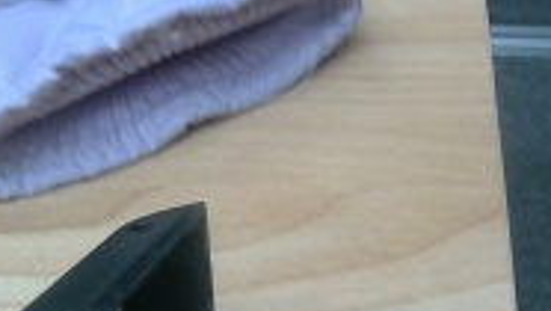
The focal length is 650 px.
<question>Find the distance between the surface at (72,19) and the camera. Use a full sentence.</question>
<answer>The z-distance from the camera to the surface at (72,19) is 0.181 m.</answer>
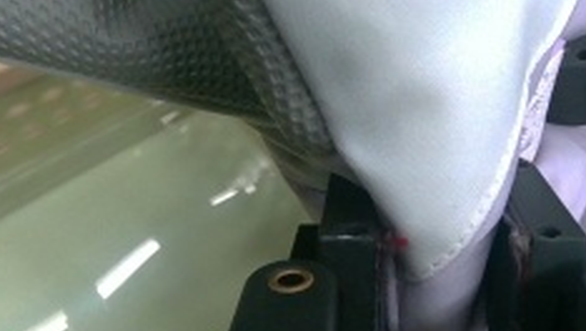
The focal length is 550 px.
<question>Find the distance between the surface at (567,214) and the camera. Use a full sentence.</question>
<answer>The z-distance from the camera to the surface at (567,214) is 0.075 m.</answer>
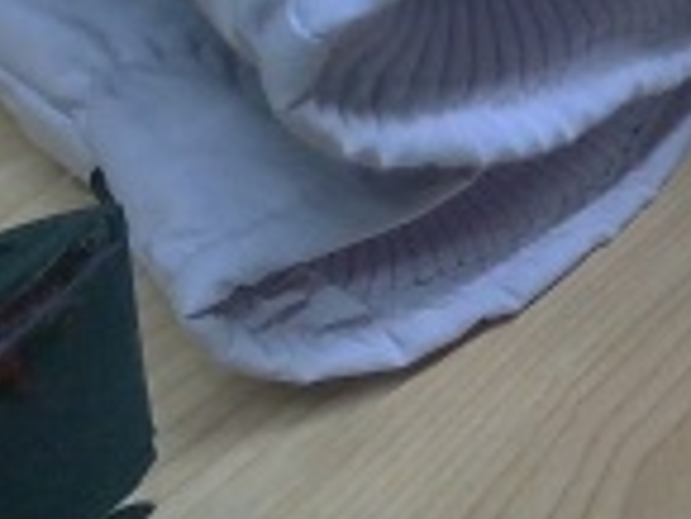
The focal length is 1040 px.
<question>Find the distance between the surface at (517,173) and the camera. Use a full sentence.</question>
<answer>The z-distance from the camera to the surface at (517,173) is 0.169 m.</answer>
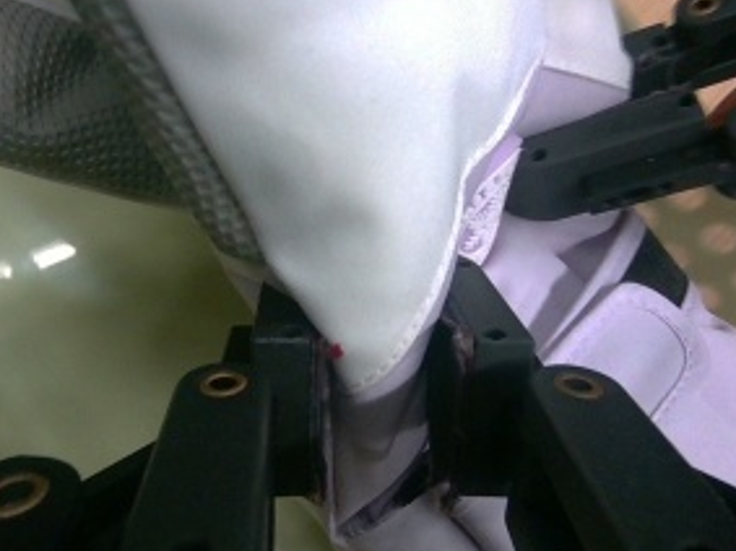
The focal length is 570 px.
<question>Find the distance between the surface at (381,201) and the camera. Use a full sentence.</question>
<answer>The z-distance from the camera to the surface at (381,201) is 0.072 m.</answer>
